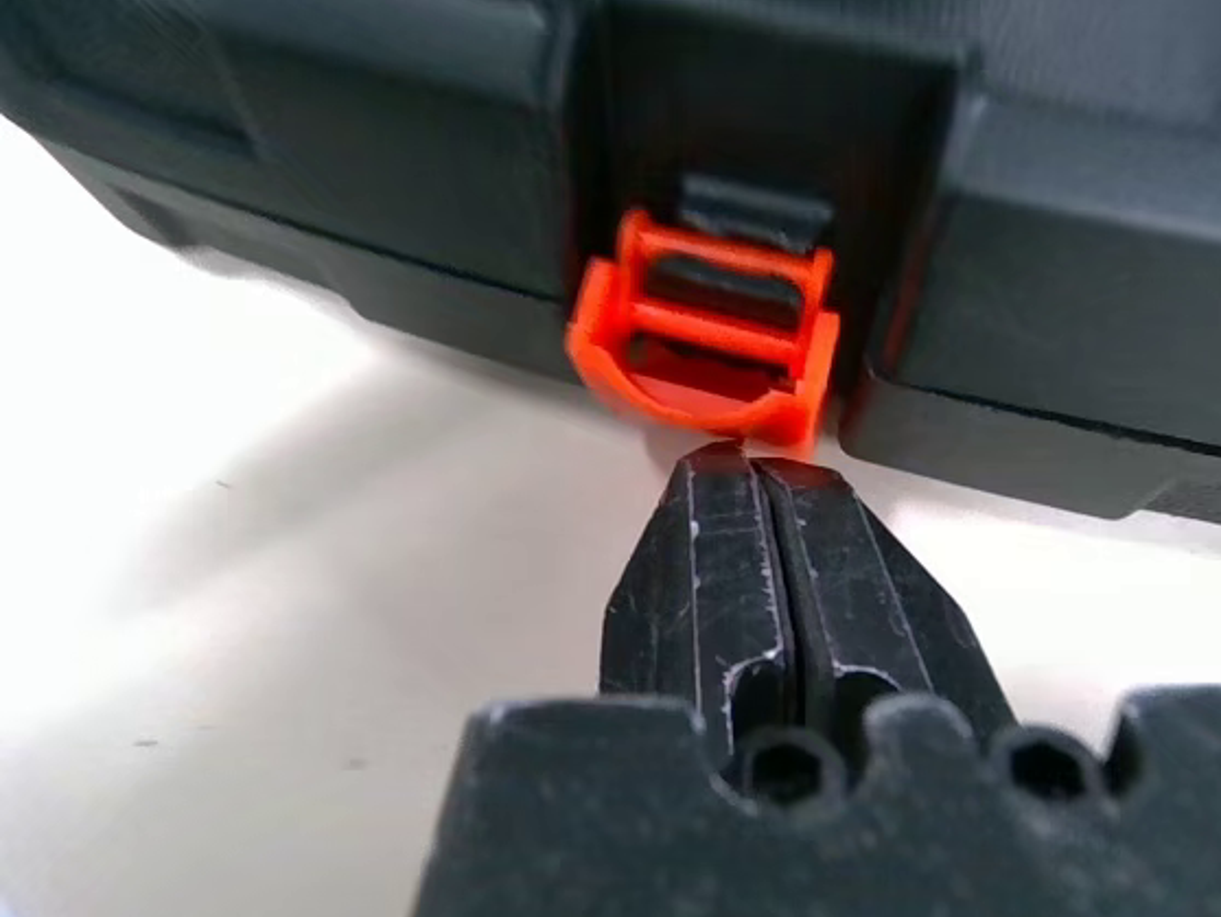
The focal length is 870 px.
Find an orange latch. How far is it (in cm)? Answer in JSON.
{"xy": [707, 366], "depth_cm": 9.2}
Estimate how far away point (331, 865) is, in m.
0.100
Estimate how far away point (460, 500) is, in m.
0.120
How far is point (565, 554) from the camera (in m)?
0.116
